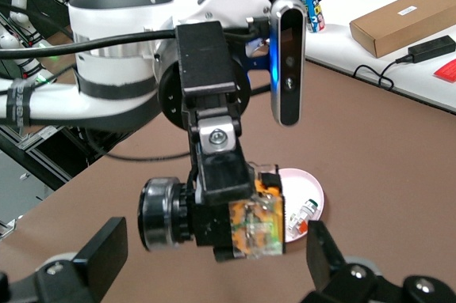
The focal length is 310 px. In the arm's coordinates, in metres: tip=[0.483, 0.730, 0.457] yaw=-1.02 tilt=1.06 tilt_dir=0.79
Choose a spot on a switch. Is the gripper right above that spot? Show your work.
Switch: at (258, 229)
Where the gripper would land: (251, 262)
Offset right in the picture ≈ 0.010 m
Offset up in the picture ≈ 0.013 m
Picture right, in the arm's axes = (cos(yaw), sin(yaw)) = (cos(-1.02), sin(-1.02)) = (0.523, -0.852)
Picture up, in the arm's axes = (-sin(yaw), cos(yaw)) = (0.852, 0.523)
Move = offset right × picture right + offset up × picture up = 0.010 × (0.523, -0.852) + 0.013 × (0.852, 0.523) = (0.016, -0.002) m
New position = tip + move = (0.483, 0.730) + (0.016, -0.002) = (0.499, 0.728) m
Length of the move = √(0.016² + (-0.002)²) = 0.016 m
Lined up (within 0.02 m)? 0.016 < 0.02, so yes
